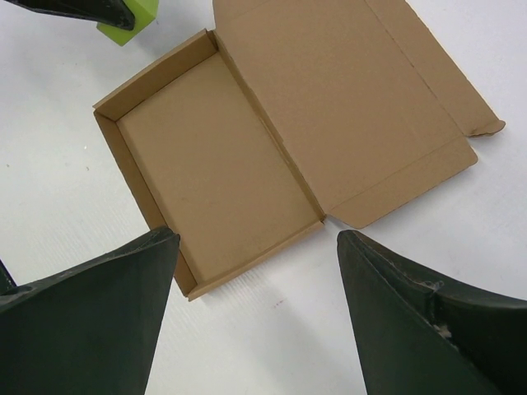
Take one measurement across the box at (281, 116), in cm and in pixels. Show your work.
Physical size ≈ 30.0 cm
Edge pixels: (132, 192), (435, 40)
Size in pixels = √((435 − 132)² + (192 − 40)²) = 339 px
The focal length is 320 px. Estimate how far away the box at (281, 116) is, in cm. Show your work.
Depth = focal length × physical size / size in pixels = 320 × 30.0 / 339 = 28.3 cm
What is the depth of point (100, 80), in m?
0.34
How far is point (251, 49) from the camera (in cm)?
28.1
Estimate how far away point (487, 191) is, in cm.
26.0
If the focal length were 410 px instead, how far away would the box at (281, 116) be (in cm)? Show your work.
Depth = focal length × physical size / size in pixels = 410 × 30.0 / 339 = 36.3 cm
